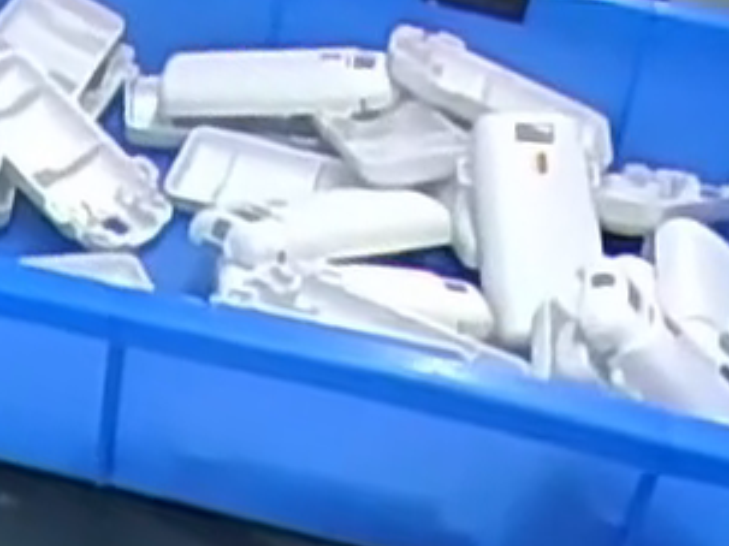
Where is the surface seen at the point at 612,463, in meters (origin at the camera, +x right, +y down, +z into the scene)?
(0.065, 0.050, 0.453)

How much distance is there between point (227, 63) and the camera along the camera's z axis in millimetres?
680

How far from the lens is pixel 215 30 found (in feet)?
2.41

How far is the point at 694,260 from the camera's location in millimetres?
632

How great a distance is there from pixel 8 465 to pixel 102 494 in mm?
30

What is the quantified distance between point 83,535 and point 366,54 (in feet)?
0.88

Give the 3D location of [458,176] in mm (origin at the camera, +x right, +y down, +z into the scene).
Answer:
(35, -36, 630)

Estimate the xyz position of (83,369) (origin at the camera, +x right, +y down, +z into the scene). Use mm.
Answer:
(-79, 27, 465)

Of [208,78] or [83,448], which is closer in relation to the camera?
[83,448]

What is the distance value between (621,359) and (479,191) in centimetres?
15.3

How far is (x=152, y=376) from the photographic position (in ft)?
1.51

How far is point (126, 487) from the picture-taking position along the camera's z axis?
1.627 ft

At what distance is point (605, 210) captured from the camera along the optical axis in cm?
63.1

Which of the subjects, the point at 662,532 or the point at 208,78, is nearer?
the point at 662,532

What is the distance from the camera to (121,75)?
2.330 feet

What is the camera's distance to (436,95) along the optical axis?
0.67 metres

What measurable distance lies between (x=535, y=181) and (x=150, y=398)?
20.5 centimetres

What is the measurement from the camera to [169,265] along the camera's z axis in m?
0.59

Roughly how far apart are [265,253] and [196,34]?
0.654 feet

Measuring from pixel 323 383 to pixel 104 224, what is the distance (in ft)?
0.63
